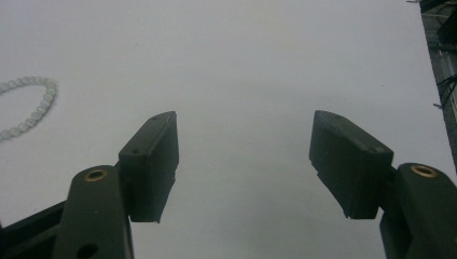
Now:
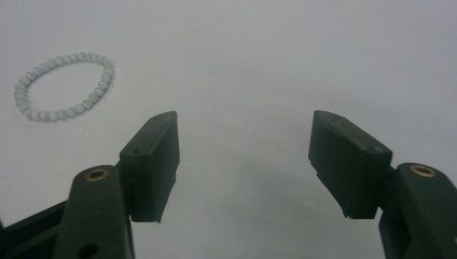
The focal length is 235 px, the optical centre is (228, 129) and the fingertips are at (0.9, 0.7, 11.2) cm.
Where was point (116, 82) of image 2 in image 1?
[59, 99]
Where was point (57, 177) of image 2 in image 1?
[3, 192]
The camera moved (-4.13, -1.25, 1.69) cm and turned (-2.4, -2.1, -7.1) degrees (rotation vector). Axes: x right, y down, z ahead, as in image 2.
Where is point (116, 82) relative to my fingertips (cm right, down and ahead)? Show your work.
Match in image 1: (59, 99)
Lens distortion: small
With the camera's turn undone = (59, 99) rotated by (2.4, 2.1, 7.1) degrees = (76, 70)
Disparity in x = 76 − 116 = -40 px
Pixels from centre = 76 − 228 = -152 px
Depth = (focal length × move right − pixels from centre × move ahead) ÷ disparity = (235 × (-4.13) − (-152) × 1.69) ÷ (-40) = (-970.55 − (-256.88)) ÷ (-40) = -713.67 ÷ (-40) = 17.8 cm
Right of the camera = (x − centre x) × depth ÷ focal length = (116 − 228) × 17.8 ÷ 235 = -8.5 cm
Down from the camera = (y − centre y) × depth ÷ focal length = (82 − 129) × 17.8 ÷ 235 = -3.6 cm
From the fingertips = (right, down, depth) − fingertips = (-8.5, -3.6, 17.8) − (0.9, 0.7, 11.2) = (-9.4, -4.3, 6.6) cm
Between the fingers? no
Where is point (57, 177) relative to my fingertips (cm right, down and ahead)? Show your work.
Match in image 1: (3, 192)
Lens distortion: small
With the camera's turn undone = (3, 192) rotated by (2.4, 2.1, 7.1) degrees = (15, 153)
Disparity in x = 15 − 57 = -42 px
Pixels from centre = 15 − 228 = -213 px
Depth = (focal length × move right − pixels from centre × move ahead) ÷ disparity = (235 × (-4.13) − (-213) × 1.69) ÷ (-42) = (-970.55 − (-359.97)) ÷ (-42) = -610.58 ÷ (-42) = 14.5 cm
Right of the camera = (x − centre x) × depth ÷ focal length = (57 − 228) × 14.5 ÷ 235 = -10.6 cm
Down from the camera = (y − centre y) × depth ÷ focal length = (177 − 129) × 14.5 ÷ 235 = 3.0 cm
From the fingertips = (right, down, depth) − fingertips = (-10.6, 3.0, 14.5) − (0.9, 0.7, 11.2) = (-11.5, 2.3, 3.3) cm
Between the fingers? no
